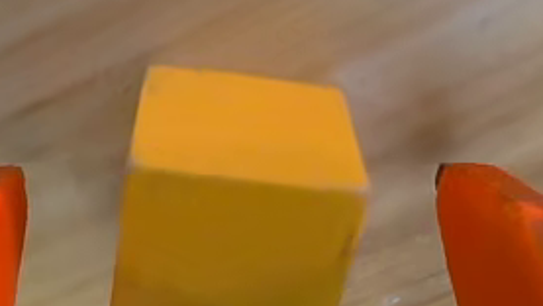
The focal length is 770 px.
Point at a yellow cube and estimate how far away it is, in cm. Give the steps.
Position in the image: (247, 179)
Edge pixels: (124, 205), (358, 233)
Size in pixels = √((358 - 124)² + (233 - 205)²) = 236 px
True size ≈ 3.6 cm
Depth = focal length · true size / size in pixels = 770 · 3.6 / 236 = 11.7 cm
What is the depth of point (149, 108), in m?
0.132
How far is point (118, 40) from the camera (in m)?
0.148
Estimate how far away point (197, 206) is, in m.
0.117
